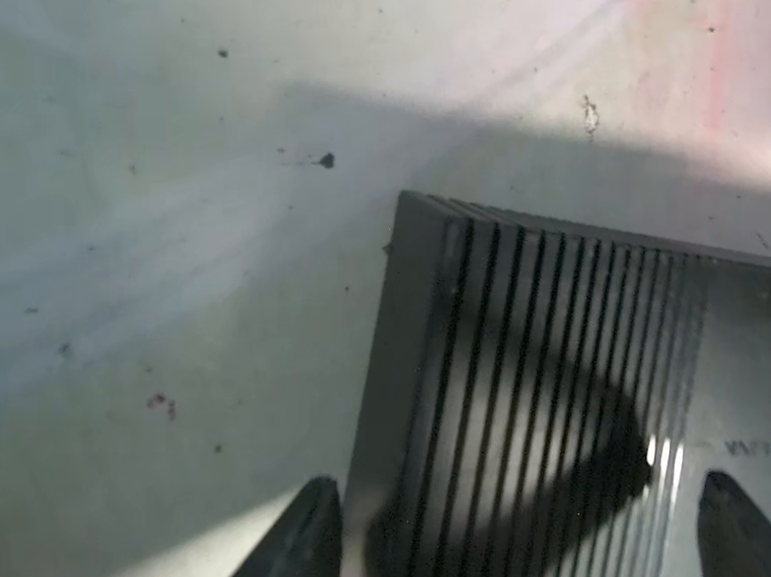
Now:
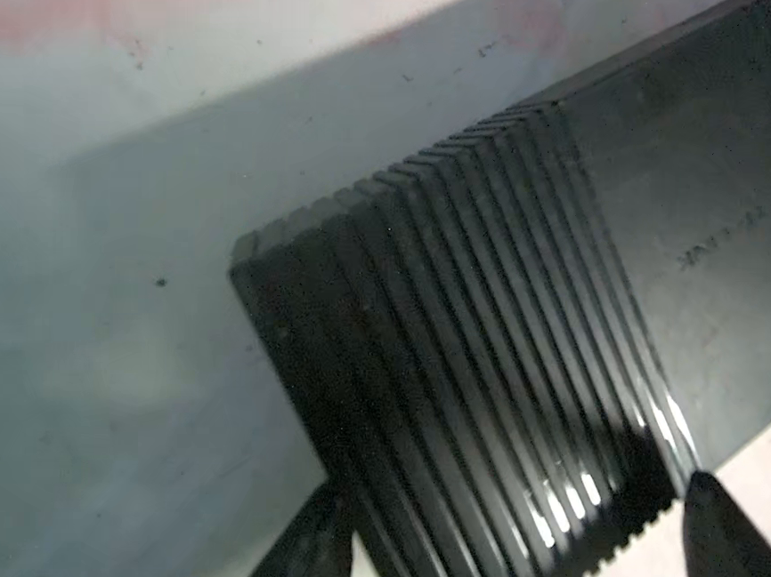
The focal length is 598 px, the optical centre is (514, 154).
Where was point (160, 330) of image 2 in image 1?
[208, 97]
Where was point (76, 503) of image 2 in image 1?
[73, 228]
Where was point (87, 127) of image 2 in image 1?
out of view
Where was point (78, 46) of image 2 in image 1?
out of view
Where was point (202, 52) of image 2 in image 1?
out of view
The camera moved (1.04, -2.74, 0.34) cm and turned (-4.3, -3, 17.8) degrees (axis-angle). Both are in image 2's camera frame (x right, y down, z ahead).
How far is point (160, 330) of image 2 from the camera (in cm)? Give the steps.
Match in image 1: (208, 97)
Lens distortion: small, but non-square pixels can throw off triangulation
Estimated depth ≈ 9.6 cm
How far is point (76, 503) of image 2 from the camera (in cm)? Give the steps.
Match in image 1: (73, 228)
Lens distortion: small, but non-square pixels can throw off triangulation
Estimated depth ≈ 9.2 cm
